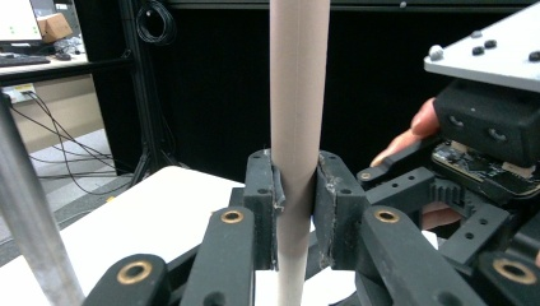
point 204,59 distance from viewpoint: 125 cm.
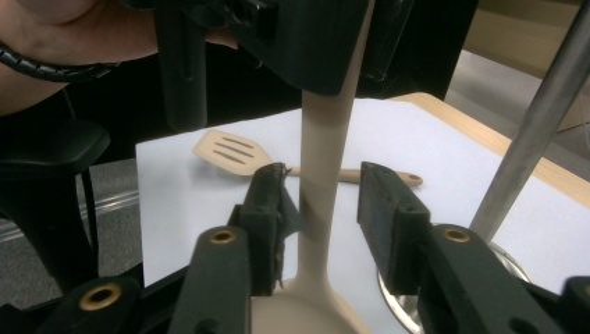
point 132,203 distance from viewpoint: 121 cm.
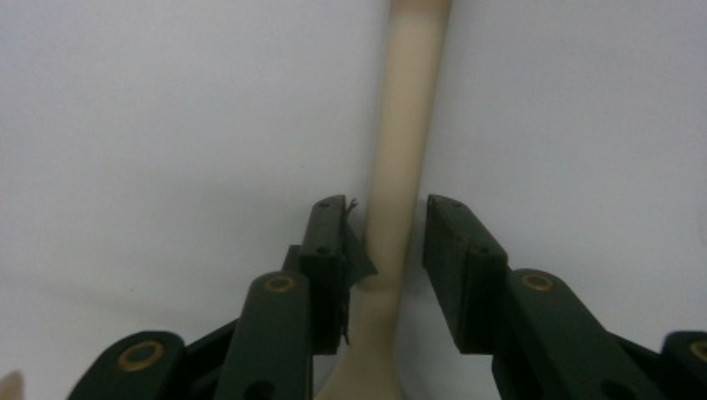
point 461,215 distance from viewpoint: 9 cm.
